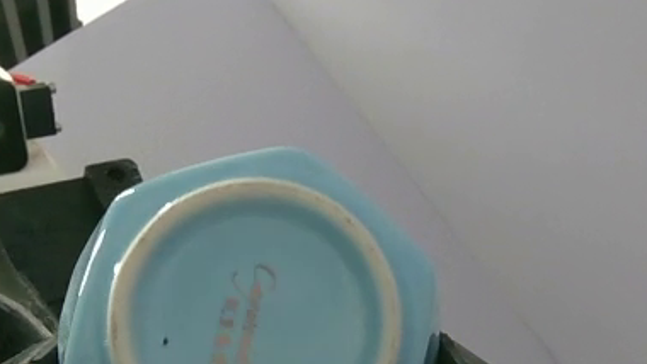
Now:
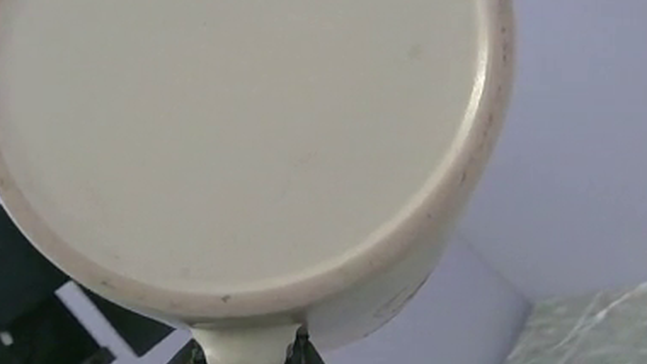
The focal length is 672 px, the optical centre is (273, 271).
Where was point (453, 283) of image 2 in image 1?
out of view
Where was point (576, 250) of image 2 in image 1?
out of view
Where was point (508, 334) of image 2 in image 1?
out of view
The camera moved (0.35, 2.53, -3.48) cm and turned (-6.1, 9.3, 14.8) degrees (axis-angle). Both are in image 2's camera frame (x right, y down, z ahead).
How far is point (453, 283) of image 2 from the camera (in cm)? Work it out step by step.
In image 1: out of view, so can't triangulate
Depth ~ 92.8 cm
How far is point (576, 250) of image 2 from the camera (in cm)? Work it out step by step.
In image 1: out of view, so can't triangulate
Depth ~ 81.3 cm
